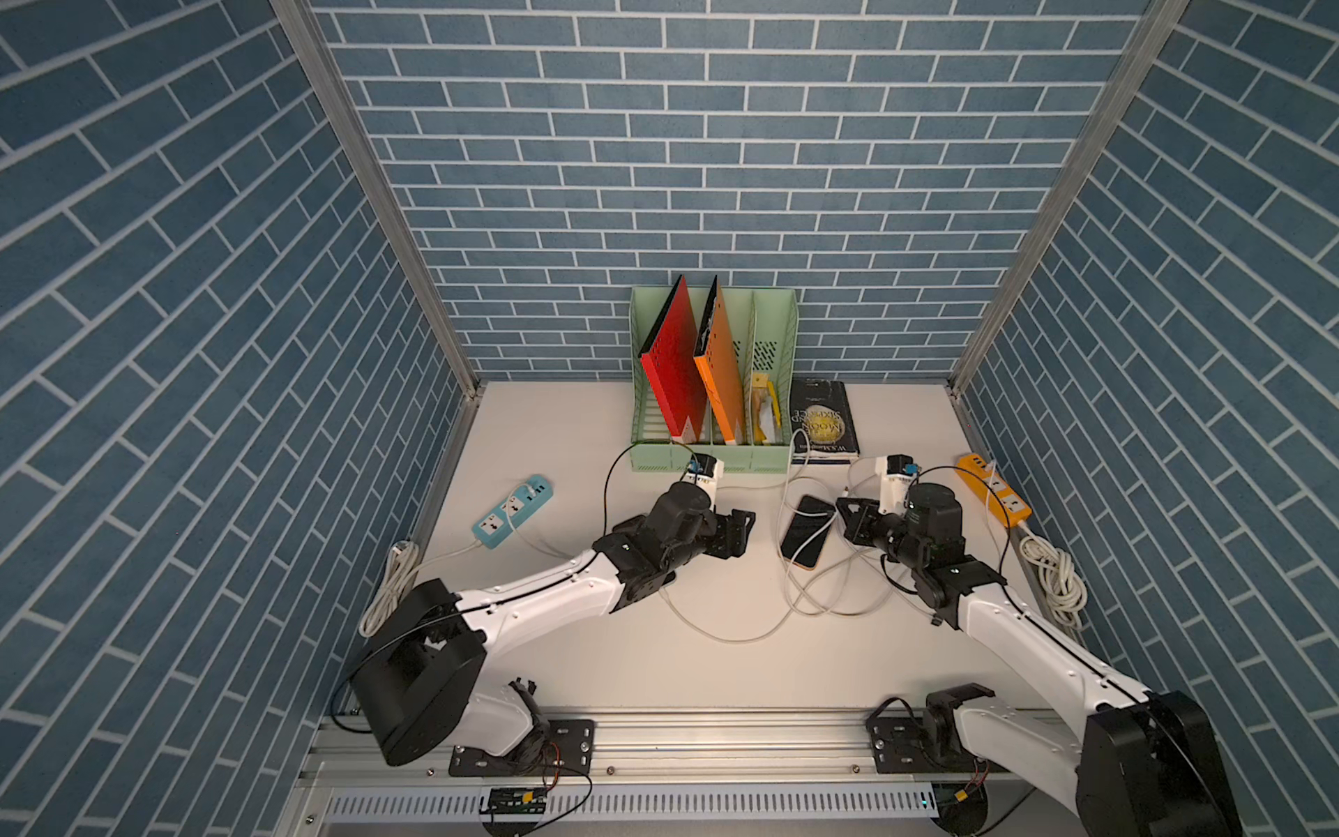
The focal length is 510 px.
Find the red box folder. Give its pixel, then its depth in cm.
(671, 362), 86.0 cm
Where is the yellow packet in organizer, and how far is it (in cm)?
(766, 412), 111.9 cm
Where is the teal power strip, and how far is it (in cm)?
(493, 526), 95.5 cm
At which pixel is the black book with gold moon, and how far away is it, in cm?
(819, 409), 115.2 cm
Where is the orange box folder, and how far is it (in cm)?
(715, 356), 91.1 cm
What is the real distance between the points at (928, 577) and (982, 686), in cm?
18.2
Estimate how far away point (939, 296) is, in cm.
108.9
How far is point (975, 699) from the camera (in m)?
0.656
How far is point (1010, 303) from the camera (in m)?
1.080
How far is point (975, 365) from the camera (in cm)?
121.5
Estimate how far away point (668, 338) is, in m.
0.888
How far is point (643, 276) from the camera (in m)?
1.047
